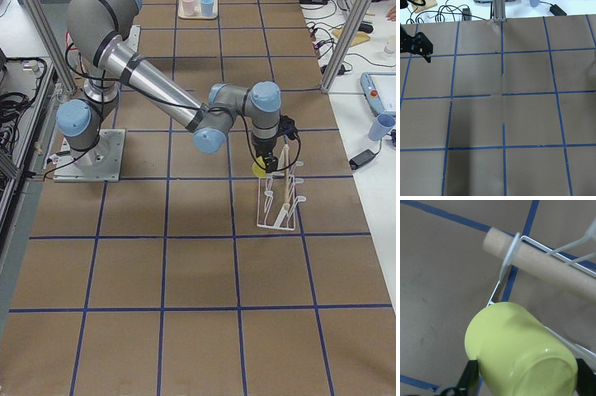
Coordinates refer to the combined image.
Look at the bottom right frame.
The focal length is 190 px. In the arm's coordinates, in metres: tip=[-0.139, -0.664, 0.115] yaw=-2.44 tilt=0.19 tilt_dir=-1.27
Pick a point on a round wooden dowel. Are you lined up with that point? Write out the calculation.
Round wooden dowel: at (563, 277)
Where the gripper would land: (524, 366)
Error right in the picture ≈ 0.014 m
Error up in the picture ≈ 0.064 m
Picture right, in the arm's axes = (cos(yaw), sin(yaw)) = (cos(-2.44), sin(-2.44)) = (-0.764, -0.645)
Picture up, in the arm's axes = (-sin(yaw), cos(yaw)) = (0.645, -0.764)
Move = error right * picture right + error up * picture up = 0.014 * (-0.764, -0.645) + 0.064 * (0.645, -0.764) = (0.031, -0.058) m
Target = tip + move = (-0.139, -0.664) + (0.031, -0.058) = (-0.108, -0.722) m
Distance to move = sqrt(0.031^2 + (-0.058)^2) = 0.066 m
Lined up (within 0.02 m)? 0.066 >= 0.02, so no
